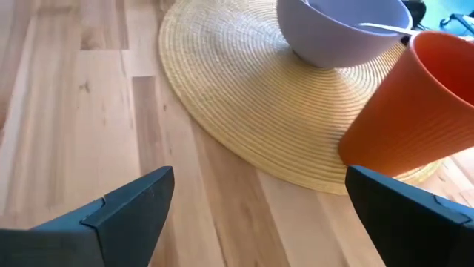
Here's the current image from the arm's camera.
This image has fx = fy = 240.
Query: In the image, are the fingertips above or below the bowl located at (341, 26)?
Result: Below.
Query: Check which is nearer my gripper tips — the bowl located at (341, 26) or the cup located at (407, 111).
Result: The cup.
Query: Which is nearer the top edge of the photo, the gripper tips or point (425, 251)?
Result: The gripper tips.
